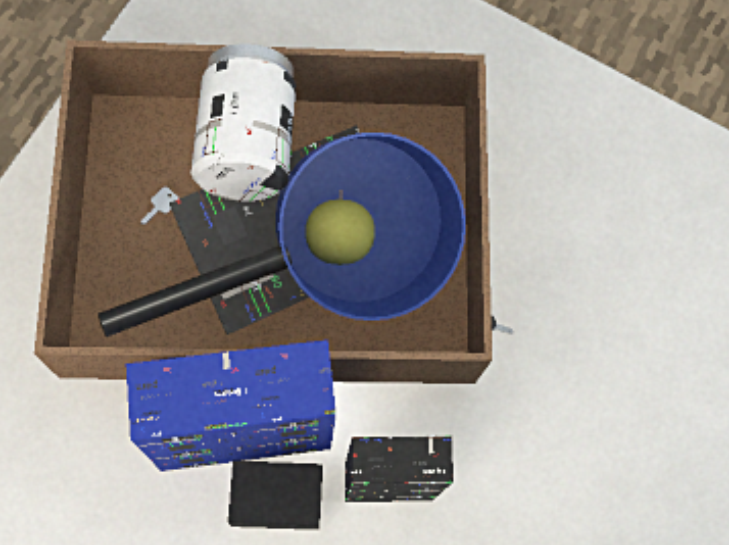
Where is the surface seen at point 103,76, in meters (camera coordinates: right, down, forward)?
(-0.261, -0.196, 1.244)

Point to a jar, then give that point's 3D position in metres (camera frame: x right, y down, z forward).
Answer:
(244, 123), at (-0.107, -0.132, 1.102)

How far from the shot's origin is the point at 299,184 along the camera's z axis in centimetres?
120.2

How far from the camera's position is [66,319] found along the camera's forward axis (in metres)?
1.204

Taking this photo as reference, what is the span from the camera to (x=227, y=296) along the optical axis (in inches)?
47.25

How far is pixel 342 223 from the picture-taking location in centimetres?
114.7

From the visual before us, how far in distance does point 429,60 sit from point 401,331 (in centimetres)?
26.9

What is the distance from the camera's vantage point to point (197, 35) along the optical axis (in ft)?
4.317

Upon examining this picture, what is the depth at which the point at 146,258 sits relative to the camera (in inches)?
49.15

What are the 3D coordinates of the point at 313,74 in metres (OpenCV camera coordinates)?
(-0.051, -0.197, 1.231)

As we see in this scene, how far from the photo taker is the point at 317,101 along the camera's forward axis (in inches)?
51.08

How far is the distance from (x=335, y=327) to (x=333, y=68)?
256mm

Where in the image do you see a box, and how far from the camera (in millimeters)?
[231, 405], 994 millimeters

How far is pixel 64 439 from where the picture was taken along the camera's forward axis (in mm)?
1203

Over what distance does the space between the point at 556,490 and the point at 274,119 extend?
446 millimetres
